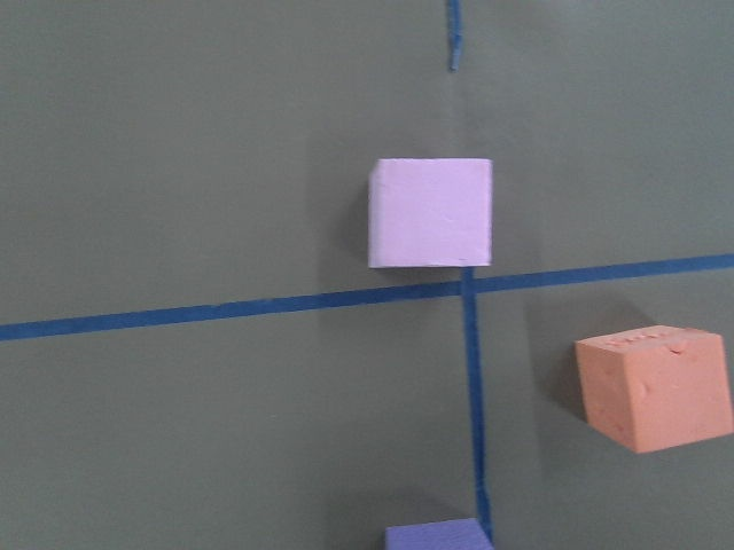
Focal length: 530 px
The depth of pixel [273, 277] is thirty-four centimetres.
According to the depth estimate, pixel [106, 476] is thirty-four centimetres from the camera.
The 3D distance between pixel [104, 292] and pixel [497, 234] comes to twenty-six centimetres.
